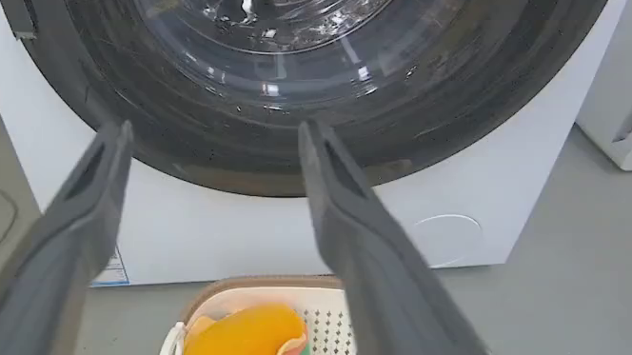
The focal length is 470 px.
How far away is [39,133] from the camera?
0.444 meters

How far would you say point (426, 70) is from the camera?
1.483 ft

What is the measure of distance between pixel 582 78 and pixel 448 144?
0.515ft

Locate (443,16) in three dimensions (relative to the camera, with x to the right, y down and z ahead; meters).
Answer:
(0.118, -0.151, 0.448)

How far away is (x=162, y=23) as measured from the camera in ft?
1.339

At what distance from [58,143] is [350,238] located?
47.4cm

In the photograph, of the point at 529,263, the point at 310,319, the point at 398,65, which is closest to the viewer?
the point at 398,65

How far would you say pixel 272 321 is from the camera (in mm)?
511

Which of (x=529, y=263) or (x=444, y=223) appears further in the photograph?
(x=529, y=263)

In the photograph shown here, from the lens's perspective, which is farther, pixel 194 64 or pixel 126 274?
pixel 126 274

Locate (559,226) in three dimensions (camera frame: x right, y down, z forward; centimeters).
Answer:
(37.6, 7.4, 82.7)

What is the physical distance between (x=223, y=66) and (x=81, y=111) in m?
0.147

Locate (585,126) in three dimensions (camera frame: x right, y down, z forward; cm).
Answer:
(50.2, -10.1, 96.9)

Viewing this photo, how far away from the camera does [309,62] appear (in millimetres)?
478

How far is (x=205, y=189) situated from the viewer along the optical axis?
53.7 centimetres

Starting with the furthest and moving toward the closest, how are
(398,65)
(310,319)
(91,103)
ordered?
1. (310,319)
2. (398,65)
3. (91,103)

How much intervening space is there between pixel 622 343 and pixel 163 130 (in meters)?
0.642

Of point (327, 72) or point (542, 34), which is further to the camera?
point (327, 72)

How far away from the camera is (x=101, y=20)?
0.362 meters

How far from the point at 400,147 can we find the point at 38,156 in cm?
38.4

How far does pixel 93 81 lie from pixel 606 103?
0.885 metres

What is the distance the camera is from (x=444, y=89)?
0.456 m

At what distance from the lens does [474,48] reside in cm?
43.3
